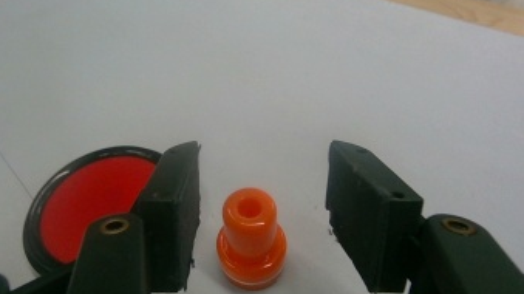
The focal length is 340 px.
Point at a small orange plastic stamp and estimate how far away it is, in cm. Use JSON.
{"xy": [252, 242], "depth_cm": 11.2}
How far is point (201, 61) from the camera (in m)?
0.24
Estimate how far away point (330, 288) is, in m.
0.12
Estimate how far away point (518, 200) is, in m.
0.15
